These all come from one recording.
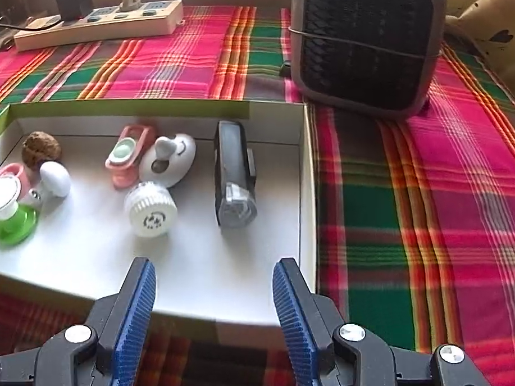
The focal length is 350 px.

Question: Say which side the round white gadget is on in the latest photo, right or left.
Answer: left

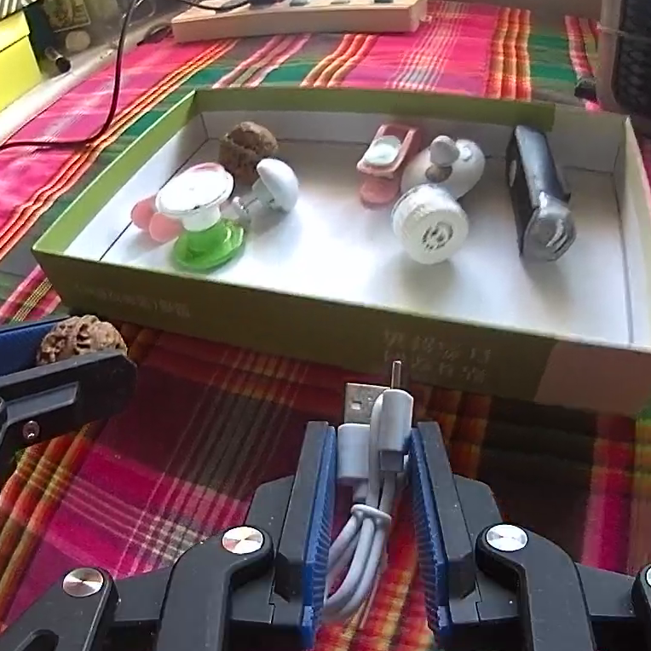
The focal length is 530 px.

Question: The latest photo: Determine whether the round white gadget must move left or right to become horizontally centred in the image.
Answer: left

